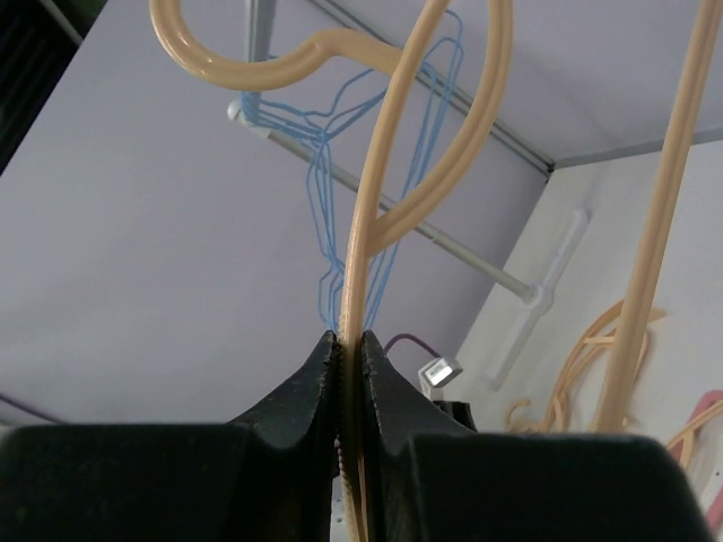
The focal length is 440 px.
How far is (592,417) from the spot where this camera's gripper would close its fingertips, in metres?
0.584

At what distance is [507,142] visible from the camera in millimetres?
1013

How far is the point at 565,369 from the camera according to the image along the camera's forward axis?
25.66 inches

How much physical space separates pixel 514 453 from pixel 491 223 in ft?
3.452

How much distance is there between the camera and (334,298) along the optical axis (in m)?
0.944

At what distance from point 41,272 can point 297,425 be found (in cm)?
93.9

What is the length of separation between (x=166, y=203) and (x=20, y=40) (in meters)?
2.570

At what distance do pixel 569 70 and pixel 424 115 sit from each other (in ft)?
1.035

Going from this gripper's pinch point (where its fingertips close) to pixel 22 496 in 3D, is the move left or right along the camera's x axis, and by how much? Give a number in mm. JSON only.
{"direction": "left", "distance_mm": 20}

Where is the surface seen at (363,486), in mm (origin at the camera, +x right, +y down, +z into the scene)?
(0, 24, 51)

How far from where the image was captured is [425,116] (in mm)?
948

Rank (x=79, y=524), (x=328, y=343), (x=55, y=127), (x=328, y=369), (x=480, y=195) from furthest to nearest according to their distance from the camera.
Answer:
(x=480, y=195), (x=55, y=127), (x=328, y=343), (x=328, y=369), (x=79, y=524)

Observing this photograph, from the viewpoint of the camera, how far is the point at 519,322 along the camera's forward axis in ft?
2.648

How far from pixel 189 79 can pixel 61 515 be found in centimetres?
94.4

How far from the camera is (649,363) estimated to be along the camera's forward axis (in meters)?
0.573

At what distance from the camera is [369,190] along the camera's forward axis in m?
0.133

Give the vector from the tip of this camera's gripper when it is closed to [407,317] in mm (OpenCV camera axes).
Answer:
(107, 77, 855)

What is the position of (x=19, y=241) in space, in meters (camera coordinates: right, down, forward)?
(-0.622, -0.061, 0.796)

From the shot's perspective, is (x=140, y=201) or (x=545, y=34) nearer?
(x=545, y=34)

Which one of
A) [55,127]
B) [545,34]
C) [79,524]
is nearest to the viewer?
[79,524]

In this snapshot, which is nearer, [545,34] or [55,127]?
[545,34]

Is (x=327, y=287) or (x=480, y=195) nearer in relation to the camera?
(x=327, y=287)

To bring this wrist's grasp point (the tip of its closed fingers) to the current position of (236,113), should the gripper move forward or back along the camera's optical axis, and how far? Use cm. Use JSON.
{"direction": "forward", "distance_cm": 41.7}

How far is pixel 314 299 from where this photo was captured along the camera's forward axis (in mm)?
943

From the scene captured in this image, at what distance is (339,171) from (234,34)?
41.2 centimetres

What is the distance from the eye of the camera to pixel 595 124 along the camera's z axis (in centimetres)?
81.7

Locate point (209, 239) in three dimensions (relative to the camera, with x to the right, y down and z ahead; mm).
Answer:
(-301, -69, 876)
